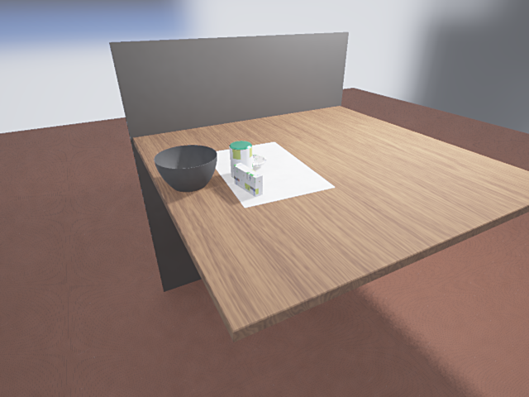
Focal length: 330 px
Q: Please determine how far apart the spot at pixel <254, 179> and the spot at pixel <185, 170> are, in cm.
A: 19.5 centimetres.
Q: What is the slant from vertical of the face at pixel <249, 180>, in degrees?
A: 1 deg.
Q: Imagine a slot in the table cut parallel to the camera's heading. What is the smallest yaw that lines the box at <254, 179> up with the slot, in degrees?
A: 38 deg.
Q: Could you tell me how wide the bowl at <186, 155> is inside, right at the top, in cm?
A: 18.7 centimetres.
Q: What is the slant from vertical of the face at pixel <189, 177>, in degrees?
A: 16 deg.
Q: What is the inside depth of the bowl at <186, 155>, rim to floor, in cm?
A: 9.2 centimetres.
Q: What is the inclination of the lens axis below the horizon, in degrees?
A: 30 deg.
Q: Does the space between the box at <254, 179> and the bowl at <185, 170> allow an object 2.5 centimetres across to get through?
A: Yes.
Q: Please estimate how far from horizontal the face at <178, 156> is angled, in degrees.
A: 73 deg.
